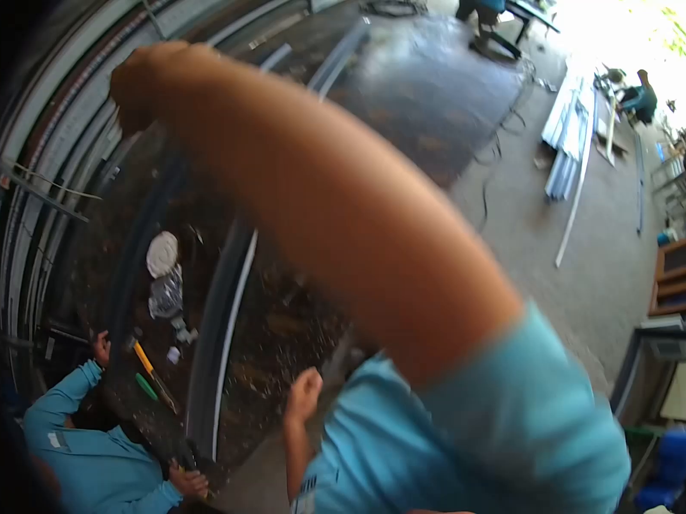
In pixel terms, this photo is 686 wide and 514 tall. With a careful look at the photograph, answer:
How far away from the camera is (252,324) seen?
614mm

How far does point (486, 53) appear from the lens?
84.9 cm

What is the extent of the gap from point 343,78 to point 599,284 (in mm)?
2092

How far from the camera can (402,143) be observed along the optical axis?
71.8 cm

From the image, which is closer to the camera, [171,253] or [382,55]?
[171,253]

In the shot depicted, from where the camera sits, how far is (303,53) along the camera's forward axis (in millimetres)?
892

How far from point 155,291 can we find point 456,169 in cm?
95.7

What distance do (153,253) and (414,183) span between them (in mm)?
856

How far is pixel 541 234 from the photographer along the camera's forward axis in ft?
4.33

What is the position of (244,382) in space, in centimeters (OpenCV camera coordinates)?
(-25.8, 31.2, 58.2)

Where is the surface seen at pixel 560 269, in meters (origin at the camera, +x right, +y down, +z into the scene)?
(1.362, 0.090, 1.254)

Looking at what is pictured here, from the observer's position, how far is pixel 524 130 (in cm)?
151.3

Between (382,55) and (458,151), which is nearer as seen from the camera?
(458,151)

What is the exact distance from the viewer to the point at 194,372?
54.8cm

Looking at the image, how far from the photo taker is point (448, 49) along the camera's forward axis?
0.88 metres

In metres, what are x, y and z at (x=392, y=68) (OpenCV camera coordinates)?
(0.168, -0.749, 0.843)

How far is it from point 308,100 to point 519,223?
1.68 meters

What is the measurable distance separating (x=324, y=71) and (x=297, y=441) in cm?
104.2

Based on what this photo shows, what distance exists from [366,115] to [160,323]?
0.90 metres

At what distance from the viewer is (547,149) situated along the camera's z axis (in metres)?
1.43
